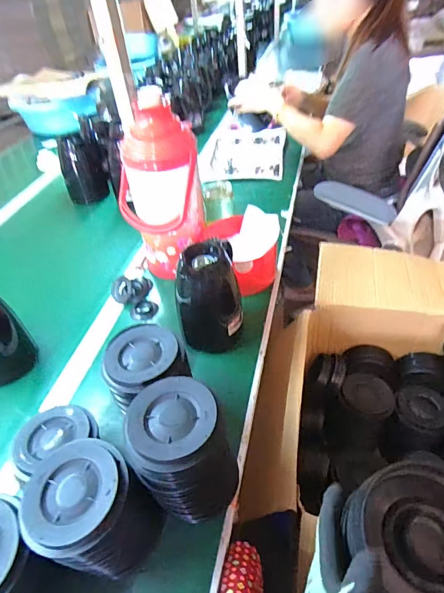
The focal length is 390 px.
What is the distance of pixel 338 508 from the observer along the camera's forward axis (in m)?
0.40

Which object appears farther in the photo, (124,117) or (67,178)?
(67,178)

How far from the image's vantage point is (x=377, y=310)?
875mm

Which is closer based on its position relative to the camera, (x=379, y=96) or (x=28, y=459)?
(x=28, y=459)

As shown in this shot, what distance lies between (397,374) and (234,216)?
53.6 centimetres

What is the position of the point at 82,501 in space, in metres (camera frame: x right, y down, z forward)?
(-0.155, 0.227, 0.430)

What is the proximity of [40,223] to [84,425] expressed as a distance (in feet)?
2.68

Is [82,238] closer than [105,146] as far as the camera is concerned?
No

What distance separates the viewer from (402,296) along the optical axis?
0.88 m

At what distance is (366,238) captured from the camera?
4.449 ft

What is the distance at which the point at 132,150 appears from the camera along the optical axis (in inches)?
30.16

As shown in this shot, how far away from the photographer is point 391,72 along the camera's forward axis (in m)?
1.12

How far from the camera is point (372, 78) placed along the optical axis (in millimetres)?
1098

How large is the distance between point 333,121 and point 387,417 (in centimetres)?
82.0

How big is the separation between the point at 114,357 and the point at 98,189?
84.7cm

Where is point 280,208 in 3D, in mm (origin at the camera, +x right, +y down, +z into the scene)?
(175, -261, 1150)

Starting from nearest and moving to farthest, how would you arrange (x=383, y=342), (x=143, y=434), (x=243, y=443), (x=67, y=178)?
(x=143, y=434) < (x=243, y=443) < (x=383, y=342) < (x=67, y=178)

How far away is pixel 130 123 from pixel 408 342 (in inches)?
31.28

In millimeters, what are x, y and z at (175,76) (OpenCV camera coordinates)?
(-190, -888, 1566)

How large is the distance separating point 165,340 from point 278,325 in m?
0.93

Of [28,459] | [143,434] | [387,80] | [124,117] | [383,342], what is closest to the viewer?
[143,434]

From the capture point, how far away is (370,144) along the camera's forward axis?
1.21m

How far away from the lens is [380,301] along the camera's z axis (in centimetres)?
87.4
